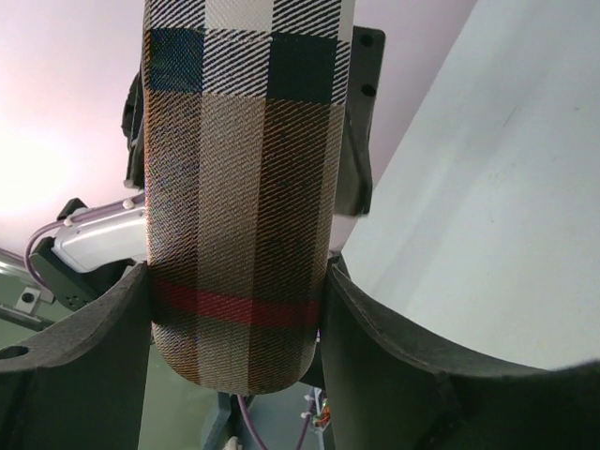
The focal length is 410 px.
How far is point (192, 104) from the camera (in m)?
0.107
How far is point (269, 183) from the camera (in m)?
0.110
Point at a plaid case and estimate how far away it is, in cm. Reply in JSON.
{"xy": [246, 61], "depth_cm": 10.0}
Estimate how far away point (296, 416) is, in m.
0.692
